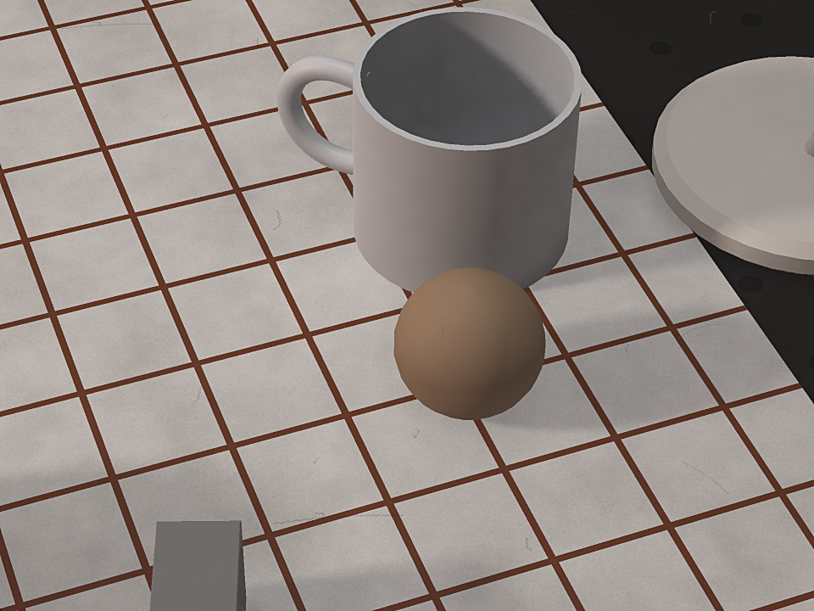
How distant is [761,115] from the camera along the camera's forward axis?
901mm

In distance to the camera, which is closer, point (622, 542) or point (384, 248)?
point (622, 542)

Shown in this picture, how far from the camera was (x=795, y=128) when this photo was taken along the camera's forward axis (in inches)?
35.26

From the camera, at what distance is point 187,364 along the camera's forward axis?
0.82 meters

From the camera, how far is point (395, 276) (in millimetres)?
847

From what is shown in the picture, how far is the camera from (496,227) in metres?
0.82

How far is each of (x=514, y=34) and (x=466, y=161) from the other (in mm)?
84

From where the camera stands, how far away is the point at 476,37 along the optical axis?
859 mm

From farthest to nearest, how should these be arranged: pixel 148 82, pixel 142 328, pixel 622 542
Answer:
1. pixel 148 82
2. pixel 142 328
3. pixel 622 542

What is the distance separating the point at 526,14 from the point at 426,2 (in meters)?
0.05

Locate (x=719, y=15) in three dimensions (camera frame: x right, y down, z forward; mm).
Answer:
(146, -135, 985)

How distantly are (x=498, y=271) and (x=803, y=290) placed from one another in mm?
126

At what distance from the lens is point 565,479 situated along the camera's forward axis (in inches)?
30.60

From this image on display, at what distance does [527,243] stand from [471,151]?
60 millimetres

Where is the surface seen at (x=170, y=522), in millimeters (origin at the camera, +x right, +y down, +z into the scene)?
(-79, 72, 705)

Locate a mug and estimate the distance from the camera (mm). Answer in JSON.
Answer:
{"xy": [459, 102], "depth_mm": 883}

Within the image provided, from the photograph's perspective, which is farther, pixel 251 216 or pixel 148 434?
pixel 251 216

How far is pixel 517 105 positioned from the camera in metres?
0.88
